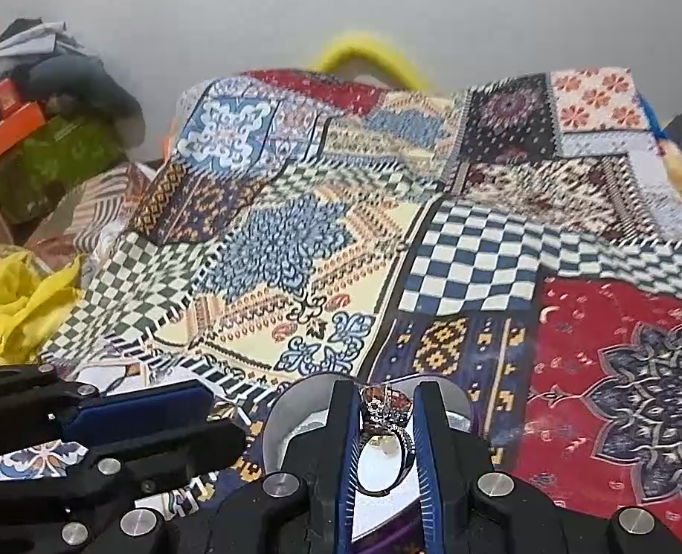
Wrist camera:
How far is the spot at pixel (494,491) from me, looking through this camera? 0.074 m
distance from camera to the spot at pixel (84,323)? 0.464 m
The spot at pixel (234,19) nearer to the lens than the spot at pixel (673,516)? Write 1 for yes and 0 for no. 0
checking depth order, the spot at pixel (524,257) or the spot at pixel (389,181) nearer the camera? the spot at pixel (524,257)
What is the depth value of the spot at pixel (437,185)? 0.517 m
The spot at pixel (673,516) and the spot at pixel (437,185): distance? 0.437 m
